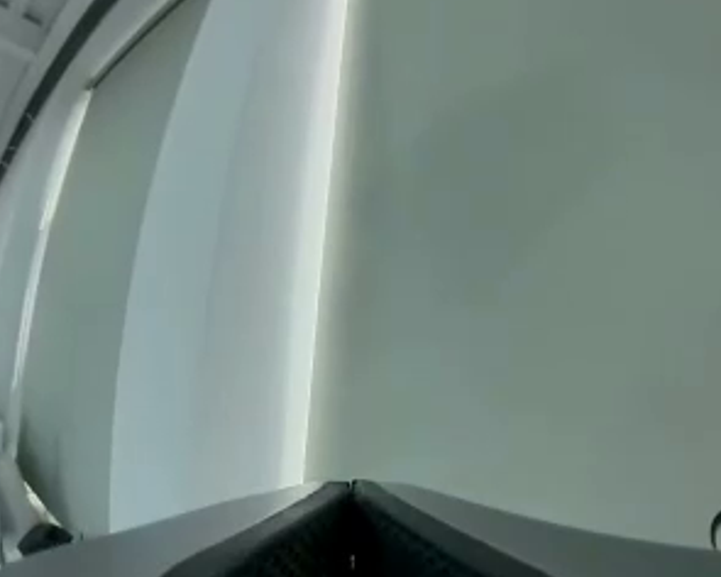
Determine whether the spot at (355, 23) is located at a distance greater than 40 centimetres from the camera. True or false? true
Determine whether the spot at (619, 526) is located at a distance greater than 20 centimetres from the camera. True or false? true
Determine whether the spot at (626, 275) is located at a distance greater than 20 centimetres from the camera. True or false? true
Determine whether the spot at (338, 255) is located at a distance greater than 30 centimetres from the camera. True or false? true
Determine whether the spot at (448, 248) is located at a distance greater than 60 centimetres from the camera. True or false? false
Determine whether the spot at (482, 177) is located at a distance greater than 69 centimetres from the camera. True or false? false
